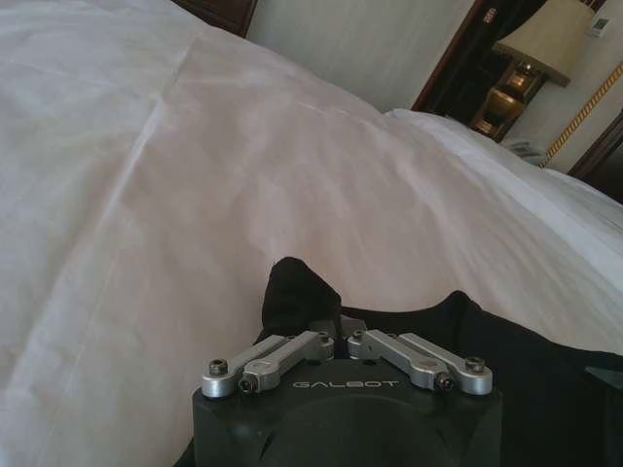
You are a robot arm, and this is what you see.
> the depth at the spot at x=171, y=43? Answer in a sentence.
The range from the camera to the spot at x=171, y=43 is 24 in.
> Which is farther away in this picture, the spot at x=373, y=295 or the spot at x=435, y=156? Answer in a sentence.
Between the spot at x=373, y=295 and the spot at x=435, y=156, the object deeper in the scene is the spot at x=435, y=156.
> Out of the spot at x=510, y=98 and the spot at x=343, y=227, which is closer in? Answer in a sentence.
Depth-wise, of the spot at x=510, y=98 and the spot at x=343, y=227, the nearer is the spot at x=343, y=227.
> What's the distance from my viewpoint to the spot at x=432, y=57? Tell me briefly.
The spot at x=432, y=57 sits 125 in from the camera.
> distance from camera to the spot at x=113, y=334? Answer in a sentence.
The photo places the spot at x=113, y=334 at a depth of 7 in.
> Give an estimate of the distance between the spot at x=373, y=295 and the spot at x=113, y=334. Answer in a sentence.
The spot at x=373, y=295 and the spot at x=113, y=334 are 8 in apart.
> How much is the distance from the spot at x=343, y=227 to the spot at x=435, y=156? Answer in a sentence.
The direct distance between the spot at x=343, y=227 and the spot at x=435, y=156 works out to 25 in.
